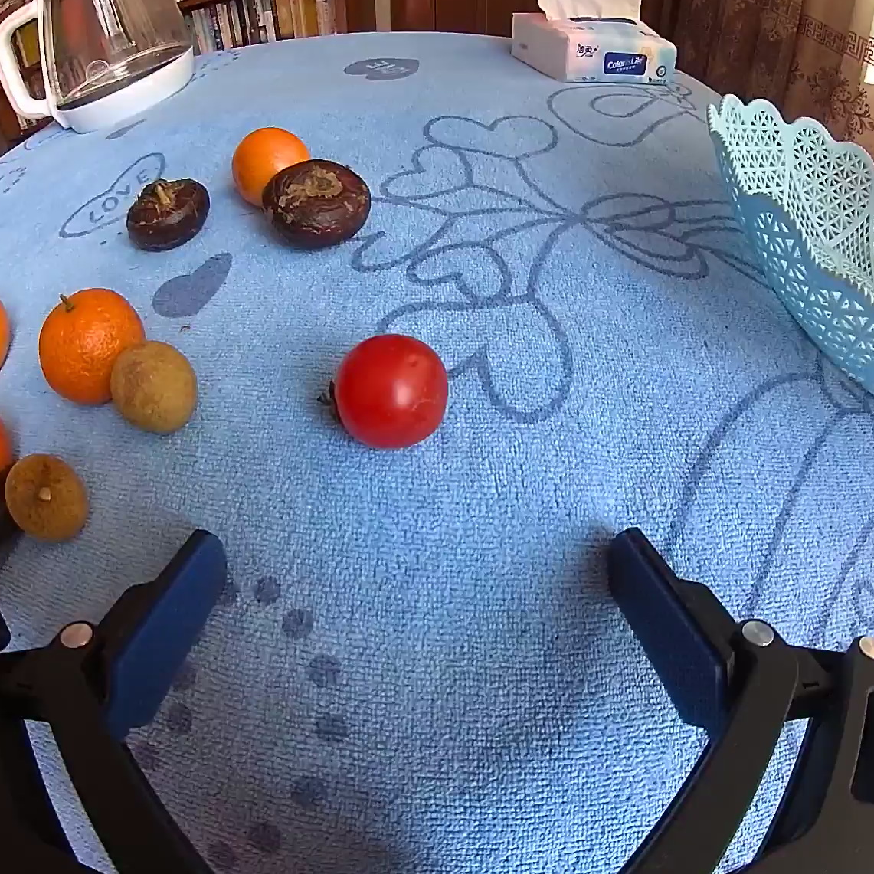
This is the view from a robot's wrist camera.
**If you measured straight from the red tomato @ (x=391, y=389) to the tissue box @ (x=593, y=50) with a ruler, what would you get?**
35.6 centimetres.

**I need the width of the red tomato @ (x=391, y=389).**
2.9 centimetres.

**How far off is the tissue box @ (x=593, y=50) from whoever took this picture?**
27.6 centimetres.

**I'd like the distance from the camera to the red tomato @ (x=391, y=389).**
11.0 centimetres.

